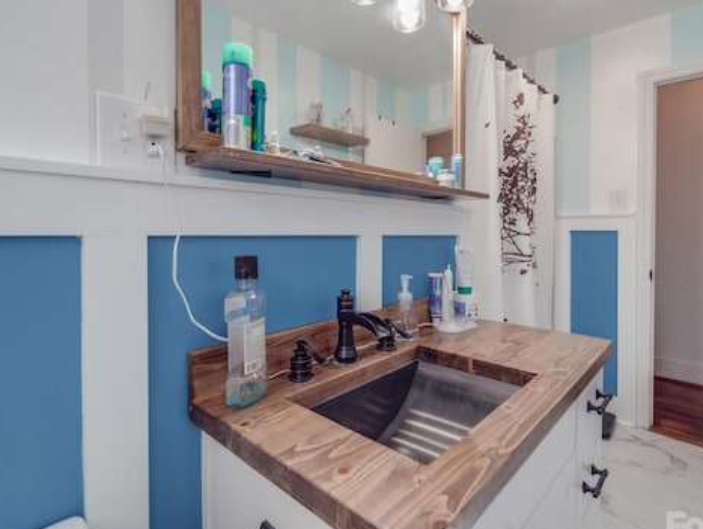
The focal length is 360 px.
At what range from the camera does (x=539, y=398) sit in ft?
2.24

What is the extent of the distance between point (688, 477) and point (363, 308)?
5.93ft

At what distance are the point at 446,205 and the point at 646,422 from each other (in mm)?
1869

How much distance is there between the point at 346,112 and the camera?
978 millimetres

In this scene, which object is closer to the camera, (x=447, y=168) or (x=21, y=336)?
(x=21, y=336)

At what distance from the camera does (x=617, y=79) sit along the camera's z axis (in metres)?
2.06

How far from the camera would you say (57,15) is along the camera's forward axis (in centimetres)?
50

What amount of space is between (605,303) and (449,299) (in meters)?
1.60

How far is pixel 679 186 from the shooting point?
2.70 m

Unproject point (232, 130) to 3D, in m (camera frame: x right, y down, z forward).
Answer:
(-0.21, -0.24, 0.62)

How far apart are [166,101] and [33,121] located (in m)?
0.19

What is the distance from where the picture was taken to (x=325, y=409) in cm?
75

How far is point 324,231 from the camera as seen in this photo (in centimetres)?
87

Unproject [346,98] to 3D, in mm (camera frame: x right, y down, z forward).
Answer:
(-16, -466, 978)

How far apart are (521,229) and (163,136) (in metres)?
1.74

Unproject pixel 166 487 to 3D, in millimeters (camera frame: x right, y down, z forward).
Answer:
(-322, 381, 645)

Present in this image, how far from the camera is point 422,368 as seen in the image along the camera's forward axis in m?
0.99

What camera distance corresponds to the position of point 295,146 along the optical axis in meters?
0.84

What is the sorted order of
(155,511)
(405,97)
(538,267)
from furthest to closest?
(538,267)
(405,97)
(155,511)

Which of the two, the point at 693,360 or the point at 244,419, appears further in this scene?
the point at 693,360

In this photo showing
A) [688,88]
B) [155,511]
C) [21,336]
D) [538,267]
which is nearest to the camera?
[21,336]

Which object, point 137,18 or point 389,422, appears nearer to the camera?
point 137,18

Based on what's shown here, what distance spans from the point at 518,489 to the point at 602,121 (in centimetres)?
230
